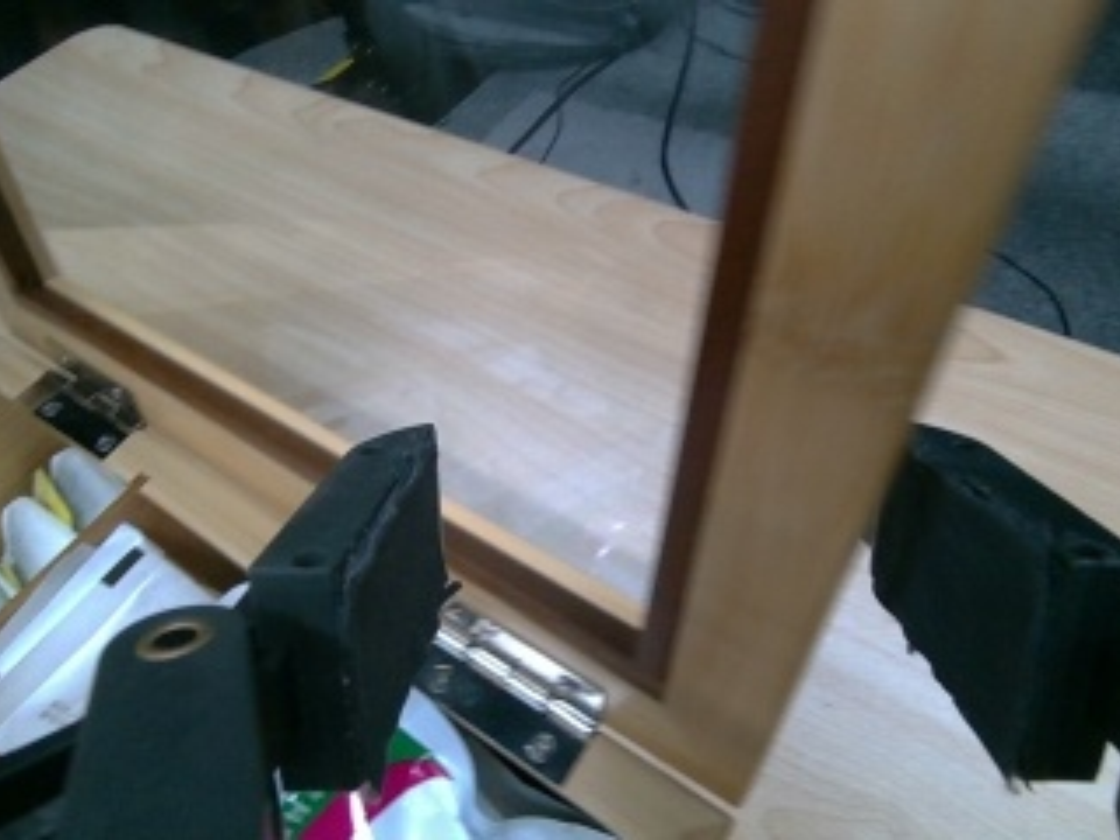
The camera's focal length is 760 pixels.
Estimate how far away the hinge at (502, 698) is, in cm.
14.4
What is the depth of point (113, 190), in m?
0.369
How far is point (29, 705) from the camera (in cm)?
16.3
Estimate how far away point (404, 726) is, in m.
0.147
